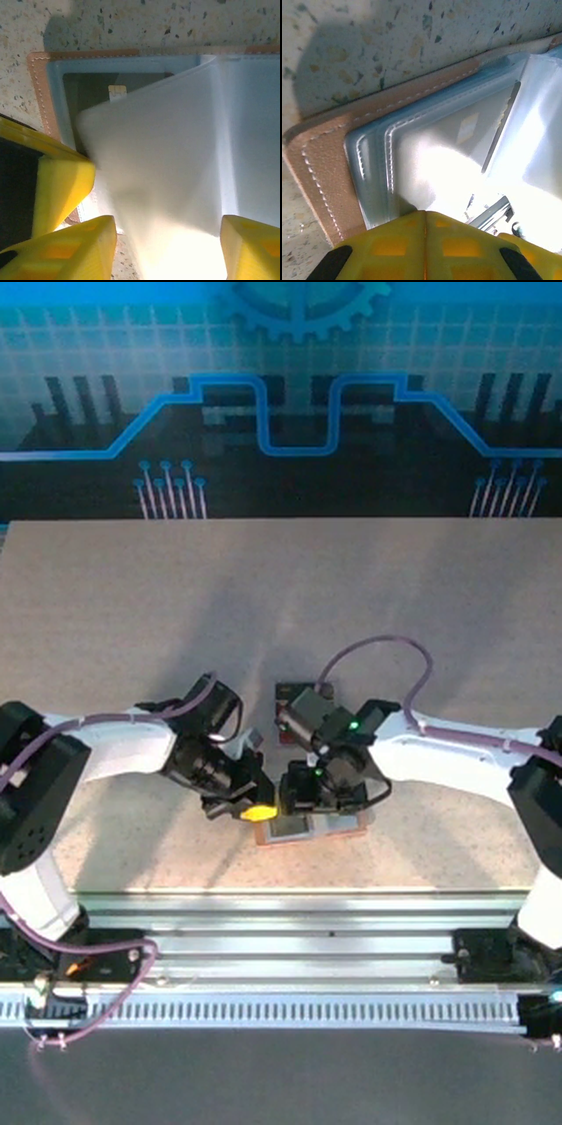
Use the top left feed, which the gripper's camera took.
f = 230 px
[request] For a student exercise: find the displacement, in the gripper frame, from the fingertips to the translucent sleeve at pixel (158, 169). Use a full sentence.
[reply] Relative to the jaws and in their own frame, the translucent sleeve at pixel (158, 169) is 5 mm left, 10 mm up and 28 mm forward.
